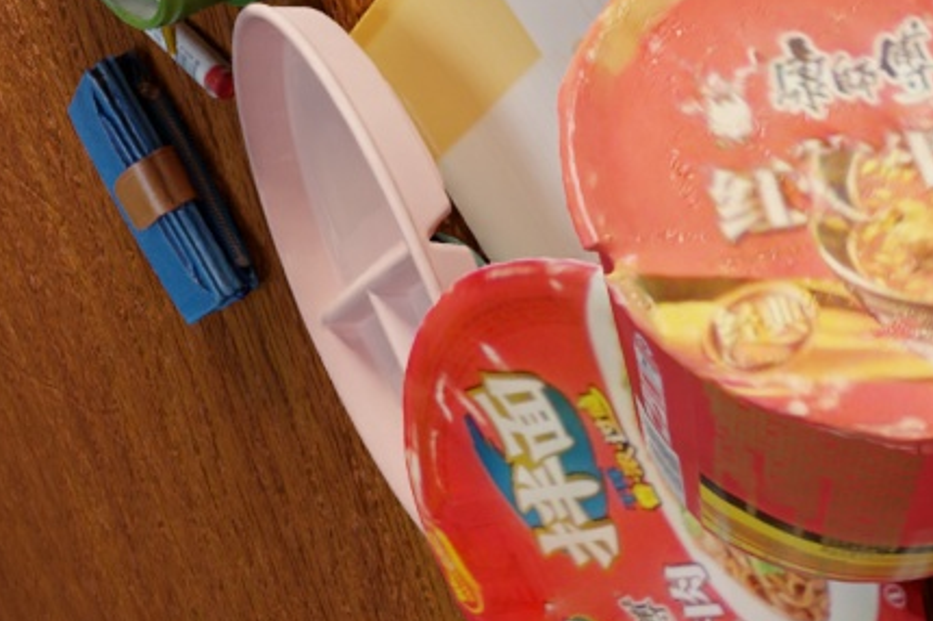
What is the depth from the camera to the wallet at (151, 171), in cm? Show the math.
Opposite edges: (93, 65), (230, 305)
Physical size across the view ≈ 13.8 cm
Size in the image = √((230 − 93)² + (305 − 65)²) = 276 px
Focal length ≈ 1990 px
Distance = focal length × physical size ÷ size in the image = 1990 × 13.8 ÷ 276 = 99.5 cm
